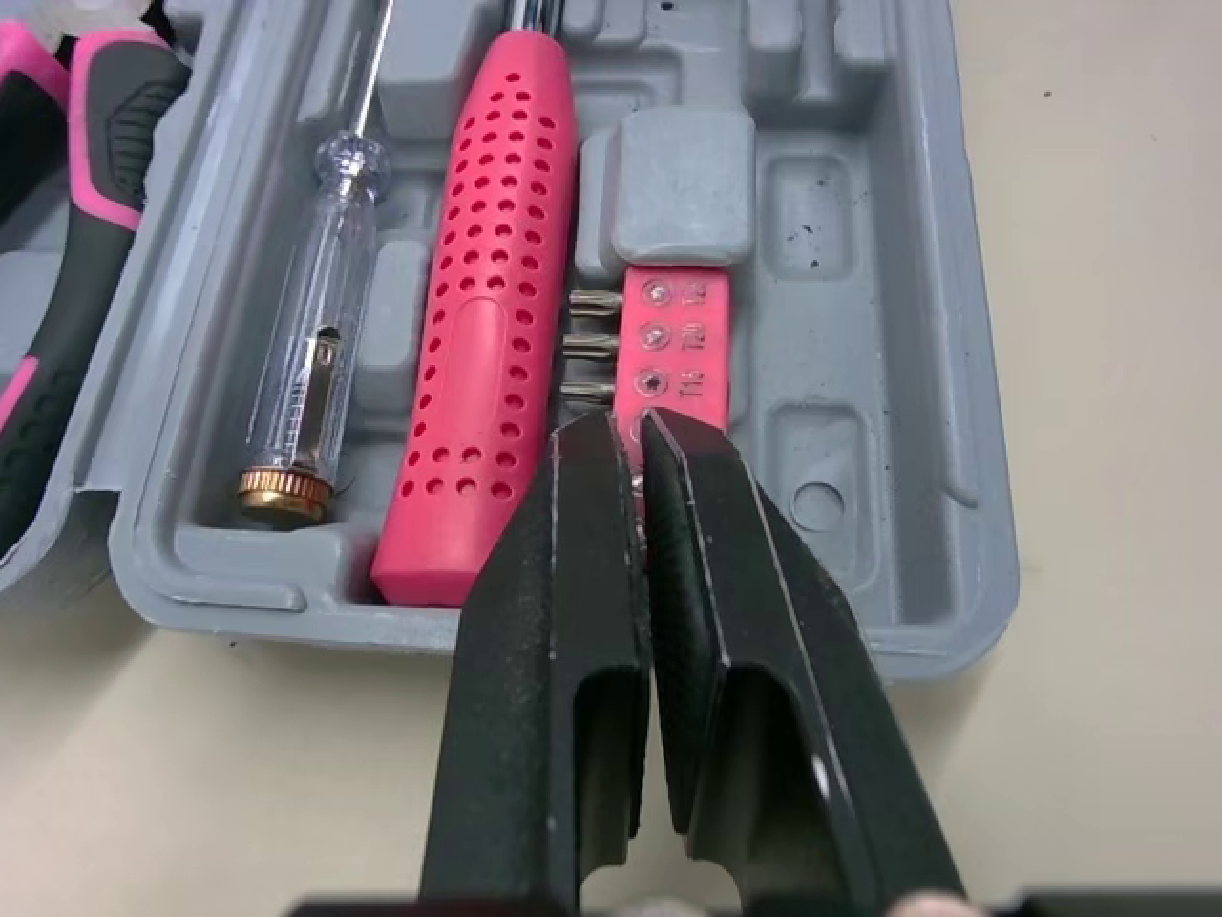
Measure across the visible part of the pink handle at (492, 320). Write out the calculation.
Real size ≈ 2.0 cm
Endpoints: (426, 307), (558, 333)
Size in the image = √((558 - 426)² + (333 - 307)²) = 135 px
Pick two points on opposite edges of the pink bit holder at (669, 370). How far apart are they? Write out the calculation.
Real size ≈ 1.6 cm
Endpoints: (616, 369), (729, 372)
Size in the image = √((729 - 616)² + (372 - 369)²) = 113 px
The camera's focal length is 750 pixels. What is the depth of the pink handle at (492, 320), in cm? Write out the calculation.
Depth = focal length × real size / size in the image = 750 × 2.0 / 135 = 11.1 cm
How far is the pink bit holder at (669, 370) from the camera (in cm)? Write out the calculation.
Depth = focal length × real size / size in the image = 750 × 1.6 / 113 = 10.6 cm
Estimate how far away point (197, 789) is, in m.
0.101
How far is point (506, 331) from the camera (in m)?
0.107
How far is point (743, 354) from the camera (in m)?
0.113
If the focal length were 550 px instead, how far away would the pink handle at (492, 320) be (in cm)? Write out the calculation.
Depth = focal length × real size / size in the image = 550 × 2.0 / 135 = 8.1 cm
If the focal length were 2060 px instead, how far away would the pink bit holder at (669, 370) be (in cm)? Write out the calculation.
Depth = focal length × real size / size in the image = 2060 × 1.6 / 113 = 29.2 cm
